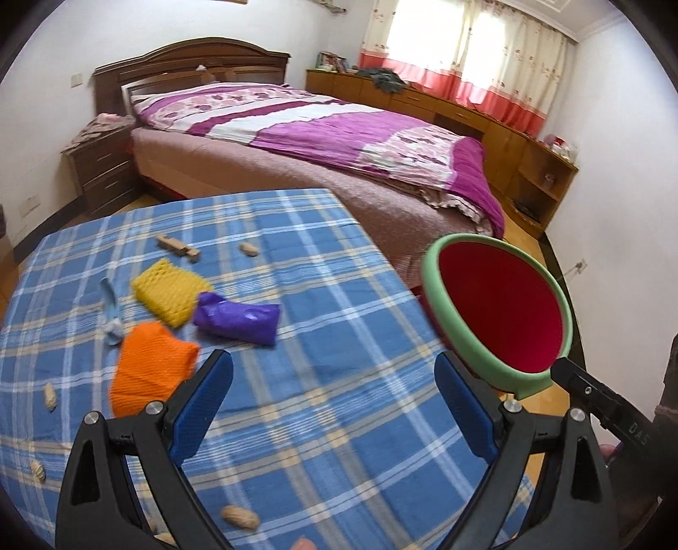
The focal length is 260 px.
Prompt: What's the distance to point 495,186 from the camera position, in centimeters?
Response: 228 centimeters

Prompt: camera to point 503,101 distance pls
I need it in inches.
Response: 79 inches

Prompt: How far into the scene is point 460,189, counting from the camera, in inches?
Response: 25 inches

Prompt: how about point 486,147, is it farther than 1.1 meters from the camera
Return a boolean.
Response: true

